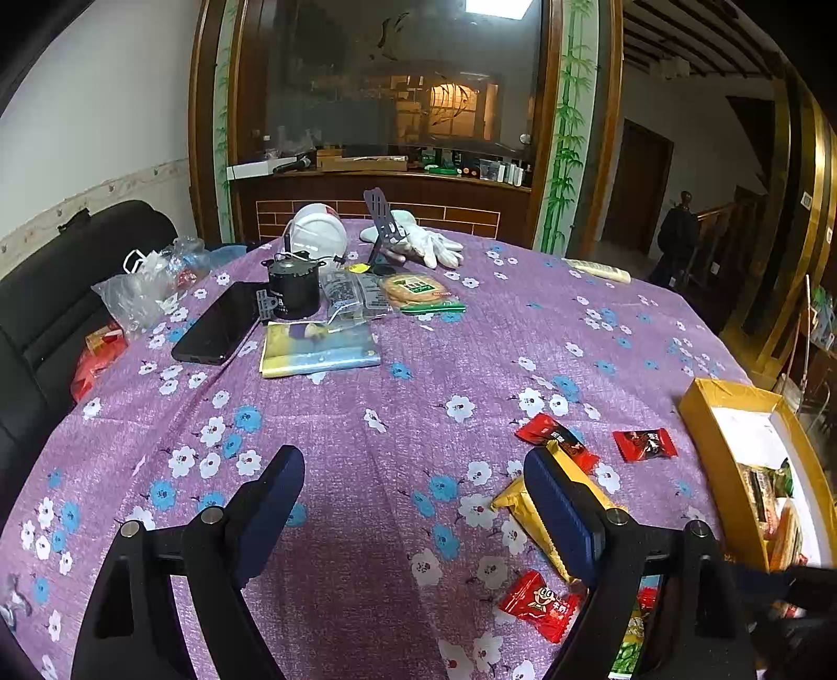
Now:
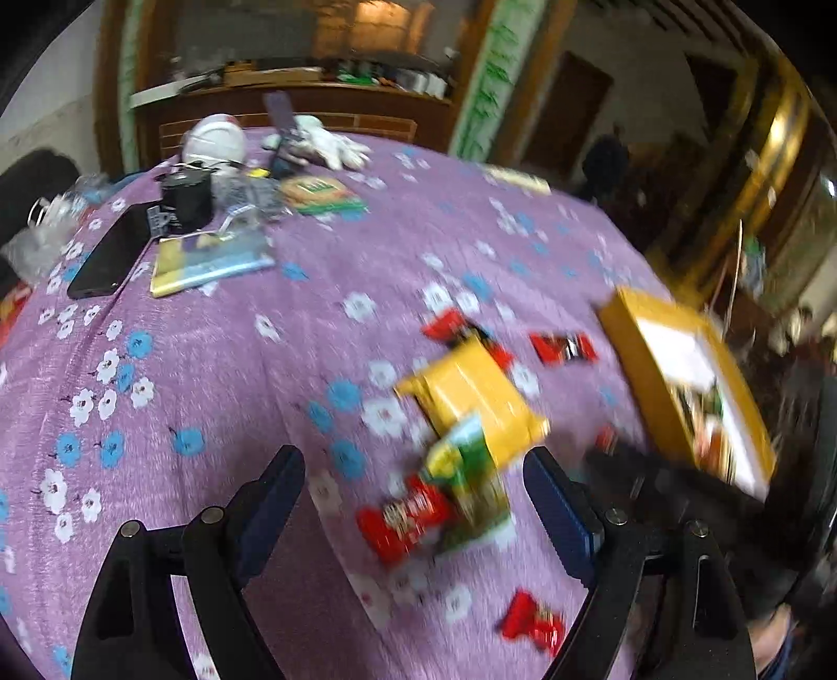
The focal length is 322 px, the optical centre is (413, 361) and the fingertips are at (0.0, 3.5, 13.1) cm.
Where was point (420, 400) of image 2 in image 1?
[516, 511]
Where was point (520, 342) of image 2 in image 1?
[605, 442]
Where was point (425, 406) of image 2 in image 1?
[520, 516]
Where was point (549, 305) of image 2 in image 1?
[632, 402]
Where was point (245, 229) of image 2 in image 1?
[352, 324]
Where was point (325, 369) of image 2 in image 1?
[428, 463]
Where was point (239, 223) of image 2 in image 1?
[346, 318]
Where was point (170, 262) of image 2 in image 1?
[279, 347]
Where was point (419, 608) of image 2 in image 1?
[491, 676]
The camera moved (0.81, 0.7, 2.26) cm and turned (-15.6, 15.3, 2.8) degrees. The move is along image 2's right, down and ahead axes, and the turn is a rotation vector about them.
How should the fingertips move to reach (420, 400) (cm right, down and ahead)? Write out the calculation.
Match in image 1: (516, 511)
Lens distortion: too large to triangulate
Depth ≈ 17.9 cm
Right of the camera = (x − centre x) × depth ÷ focal length = (420 − 413) × 17.9 ÷ 322 = 0.4 cm
Down from the camera = (y − centre y) × depth ÷ focal length = (400 − 361) × 17.9 ÷ 322 = 2.2 cm
Offset = (right, down, depth) − fingertips = (0.4, 2.2, 17.9) − (0.0, 3.5, 13.1) = (0.4, -1.3, 4.8) cm
Is that point where the fingertips would close? no
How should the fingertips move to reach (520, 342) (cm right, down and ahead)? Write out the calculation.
Match in image 1: (605, 442)
Lens distortion: too large to triangulate
Depth ≈ 25.1 cm
Right of the camera ≈ 8.7 cm
Down from the camera ≈ -1.5 cm
Offset = (right, down, depth) − fingertips = (8.7, -1.5, 25.1) − (0.0, 3.5, 13.1) = (8.7, -5.0, 12.0) cm
Is that point where the fingertips would close? no
